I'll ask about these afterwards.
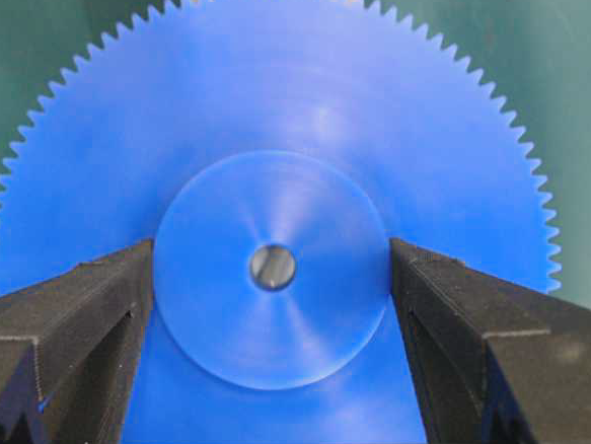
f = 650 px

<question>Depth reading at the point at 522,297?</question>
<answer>I'd say 11.4 centimeters.</answer>
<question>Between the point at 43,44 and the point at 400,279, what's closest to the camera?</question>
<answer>The nearer one is the point at 400,279.</answer>
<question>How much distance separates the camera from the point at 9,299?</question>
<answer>Its depth is about 11.6 centimeters.</answer>
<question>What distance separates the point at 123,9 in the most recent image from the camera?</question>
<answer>Somewhere near 25.3 centimeters.</answer>
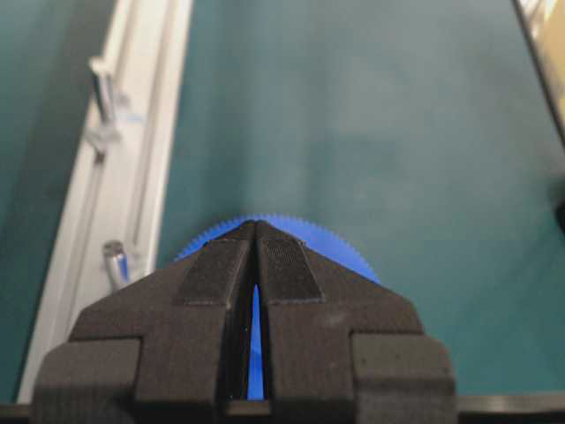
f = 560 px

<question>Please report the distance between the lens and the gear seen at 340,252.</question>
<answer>40.0 centimeters from the camera.</answer>
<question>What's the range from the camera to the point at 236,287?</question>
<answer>Close to 11.5 centimeters.</answer>
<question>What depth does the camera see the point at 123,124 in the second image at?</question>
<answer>Close to 40.0 centimeters.</answer>
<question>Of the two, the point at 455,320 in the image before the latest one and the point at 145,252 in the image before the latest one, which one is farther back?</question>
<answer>the point at 145,252 in the image before the latest one</answer>
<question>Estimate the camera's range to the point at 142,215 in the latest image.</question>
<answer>The point at 142,215 in the latest image sits about 37.1 centimeters away.</answer>
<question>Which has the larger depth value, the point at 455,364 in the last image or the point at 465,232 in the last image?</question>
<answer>Probably the point at 465,232 in the last image.</answer>
